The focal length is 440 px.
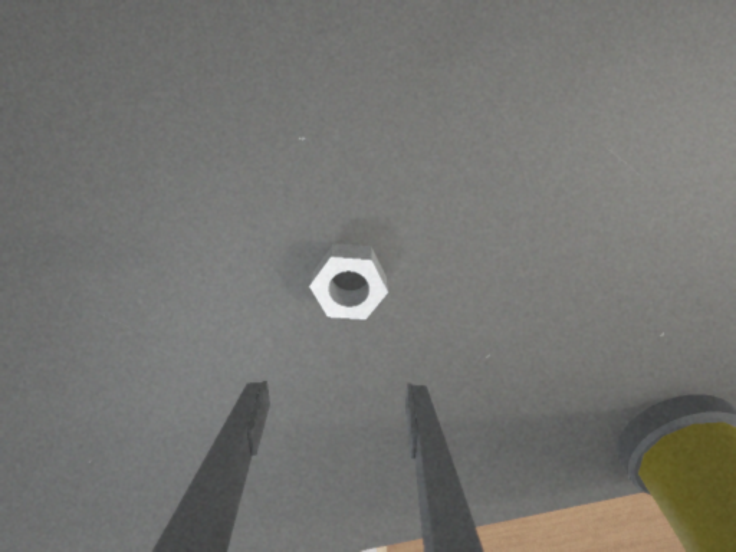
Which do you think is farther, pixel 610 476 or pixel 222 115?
pixel 610 476

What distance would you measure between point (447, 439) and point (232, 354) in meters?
0.173

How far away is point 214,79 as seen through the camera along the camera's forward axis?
21.8cm

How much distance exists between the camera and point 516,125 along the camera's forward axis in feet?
0.747

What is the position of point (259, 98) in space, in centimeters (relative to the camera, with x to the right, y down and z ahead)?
(-5.5, -9.0, 22.2)

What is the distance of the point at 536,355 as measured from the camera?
296 millimetres

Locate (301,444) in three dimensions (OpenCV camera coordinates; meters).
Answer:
(-0.051, 0.130, 0.335)

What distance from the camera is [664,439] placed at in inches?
11.85

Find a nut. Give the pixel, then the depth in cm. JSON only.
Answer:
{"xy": [344, 298], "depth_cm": 26.3}

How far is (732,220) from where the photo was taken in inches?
9.91

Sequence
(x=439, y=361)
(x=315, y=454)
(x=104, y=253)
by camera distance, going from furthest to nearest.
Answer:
(x=315, y=454) → (x=439, y=361) → (x=104, y=253)

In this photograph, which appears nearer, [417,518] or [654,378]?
[654,378]

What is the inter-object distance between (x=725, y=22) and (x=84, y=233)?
35.2cm

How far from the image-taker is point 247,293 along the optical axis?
27.4cm

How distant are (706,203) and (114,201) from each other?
335 millimetres

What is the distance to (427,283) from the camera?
27.1cm

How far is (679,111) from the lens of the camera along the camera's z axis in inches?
8.84

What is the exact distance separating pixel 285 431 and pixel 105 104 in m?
0.242
